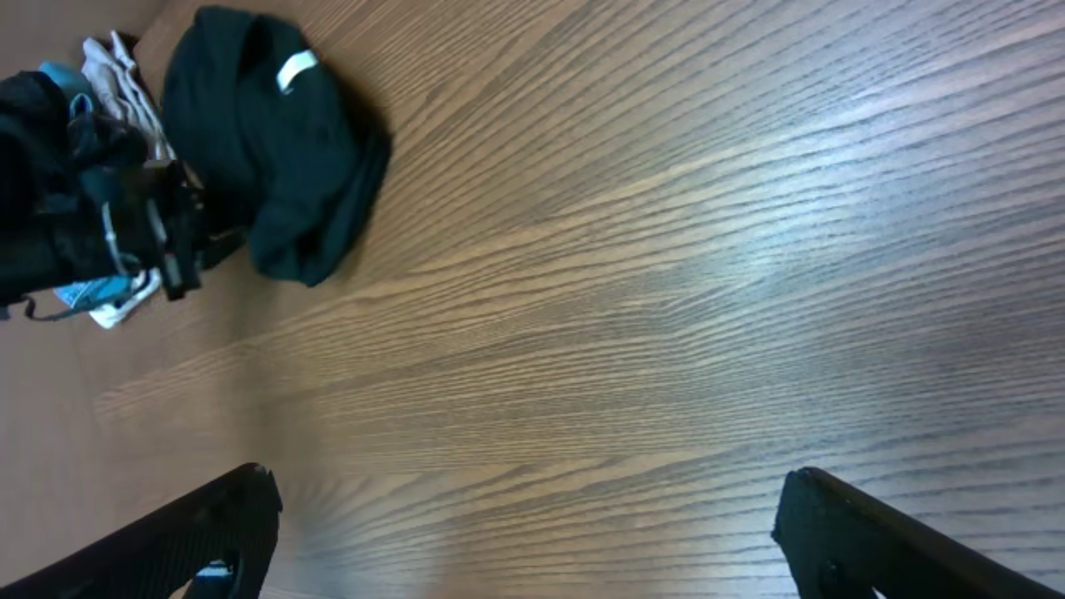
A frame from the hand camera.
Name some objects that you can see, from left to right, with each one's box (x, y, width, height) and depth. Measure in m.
- blue cloth: [40, 62, 60, 58]; 0.603 m
- white cloth: [82, 32, 94, 128]; 0.624 m
- dark green cloth: [161, 7, 230, 279]; 0.436 m

